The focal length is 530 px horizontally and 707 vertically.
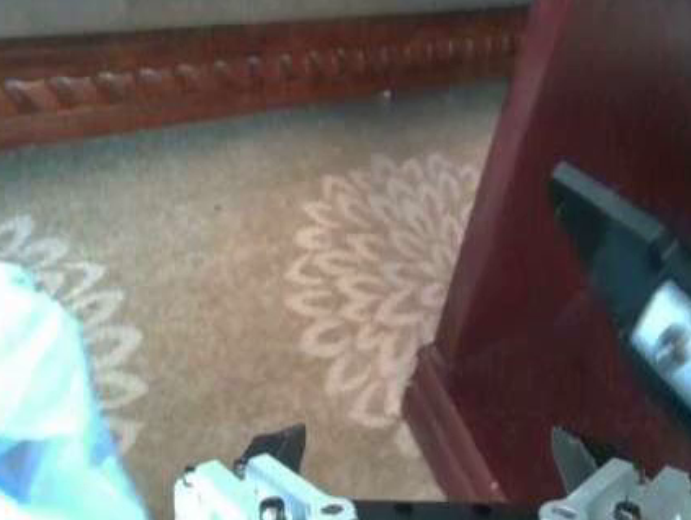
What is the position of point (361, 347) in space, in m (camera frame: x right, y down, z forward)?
(0.020, 0.073, 0.596)

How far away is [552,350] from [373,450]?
20.7cm

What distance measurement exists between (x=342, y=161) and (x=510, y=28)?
1.103 feet

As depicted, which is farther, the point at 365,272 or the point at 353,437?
the point at 365,272

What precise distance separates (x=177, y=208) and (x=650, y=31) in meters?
0.537

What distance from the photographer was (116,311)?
580 millimetres

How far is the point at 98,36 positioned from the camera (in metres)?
0.575

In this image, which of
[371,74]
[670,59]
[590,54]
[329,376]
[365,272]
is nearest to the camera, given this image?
[590,54]

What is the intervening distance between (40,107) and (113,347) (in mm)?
196

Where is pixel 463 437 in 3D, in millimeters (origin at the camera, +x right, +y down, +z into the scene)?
(108, 121, 473)

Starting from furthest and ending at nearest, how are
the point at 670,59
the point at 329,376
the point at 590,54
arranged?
the point at 329,376
the point at 670,59
the point at 590,54

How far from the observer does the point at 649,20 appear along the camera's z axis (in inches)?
14.67

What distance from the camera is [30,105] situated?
566mm

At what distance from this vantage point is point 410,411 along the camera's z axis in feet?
1.756

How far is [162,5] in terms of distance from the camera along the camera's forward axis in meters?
0.591

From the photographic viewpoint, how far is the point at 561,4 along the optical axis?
13.03 inches

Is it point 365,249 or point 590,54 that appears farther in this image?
point 365,249

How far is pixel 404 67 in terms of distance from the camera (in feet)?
2.564

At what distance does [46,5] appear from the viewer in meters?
0.541

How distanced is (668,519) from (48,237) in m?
0.648

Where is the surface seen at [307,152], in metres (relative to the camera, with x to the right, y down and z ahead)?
(-0.052, -0.118, 0.794)

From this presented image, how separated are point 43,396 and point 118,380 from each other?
0.363 meters

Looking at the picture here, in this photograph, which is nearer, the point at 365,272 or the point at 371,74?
the point at 365,272
